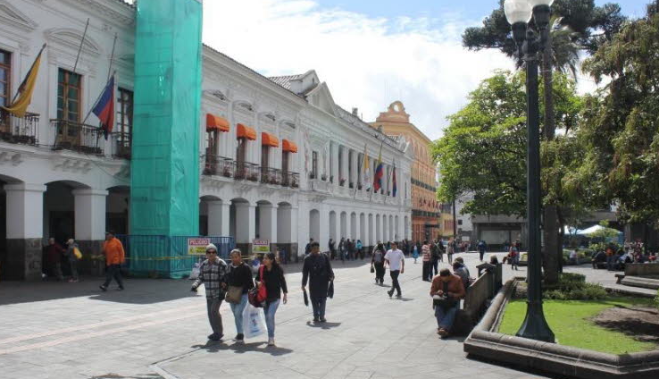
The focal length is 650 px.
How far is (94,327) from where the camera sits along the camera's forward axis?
439 inches

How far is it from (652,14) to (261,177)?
22586mm

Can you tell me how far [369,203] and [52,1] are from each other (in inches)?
1311

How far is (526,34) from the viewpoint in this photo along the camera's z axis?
863 cm

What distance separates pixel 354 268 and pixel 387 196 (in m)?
24.6

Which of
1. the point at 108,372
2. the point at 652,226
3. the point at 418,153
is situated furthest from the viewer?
the point at 418,153

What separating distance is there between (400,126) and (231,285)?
59.6 m

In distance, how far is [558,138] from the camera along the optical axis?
1346cm

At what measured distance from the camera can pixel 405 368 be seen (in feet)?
27.8

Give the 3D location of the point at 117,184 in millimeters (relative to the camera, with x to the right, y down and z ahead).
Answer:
(-7161, -169, 22171)

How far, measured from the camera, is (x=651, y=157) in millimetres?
9059

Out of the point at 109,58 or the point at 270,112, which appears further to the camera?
the point at 270,112

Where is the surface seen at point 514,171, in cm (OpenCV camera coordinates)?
(738, -73, 2587)

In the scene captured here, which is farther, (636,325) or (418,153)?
(418,153)

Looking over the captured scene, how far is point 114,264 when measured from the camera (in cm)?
1674

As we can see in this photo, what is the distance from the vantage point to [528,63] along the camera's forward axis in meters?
8.80

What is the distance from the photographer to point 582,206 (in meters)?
11.6

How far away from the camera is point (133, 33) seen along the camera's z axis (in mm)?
22719

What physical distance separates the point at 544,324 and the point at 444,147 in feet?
67.2

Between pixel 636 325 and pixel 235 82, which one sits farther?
pixel 235 82

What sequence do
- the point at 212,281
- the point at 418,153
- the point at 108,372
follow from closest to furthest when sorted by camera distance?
the point at 108,372, the point at 212,281, the point at 418,153

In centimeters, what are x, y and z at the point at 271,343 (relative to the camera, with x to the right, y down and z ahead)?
(-87, 230, 984)

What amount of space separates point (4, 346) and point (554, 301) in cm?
1146
